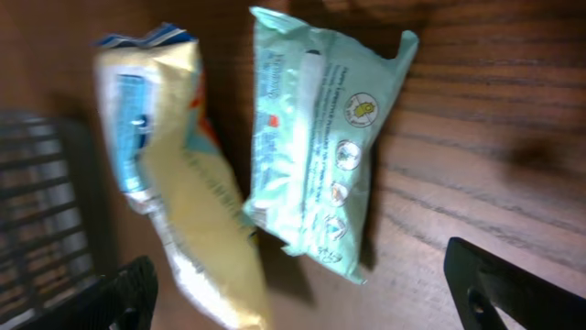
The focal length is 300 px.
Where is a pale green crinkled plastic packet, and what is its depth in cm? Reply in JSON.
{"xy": [328, 85], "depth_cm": 11.9}
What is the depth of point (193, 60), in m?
0.139
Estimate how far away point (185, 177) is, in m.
0.188
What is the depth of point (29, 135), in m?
0.351
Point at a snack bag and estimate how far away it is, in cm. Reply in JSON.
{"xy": [171, 168], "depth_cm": 17.8}
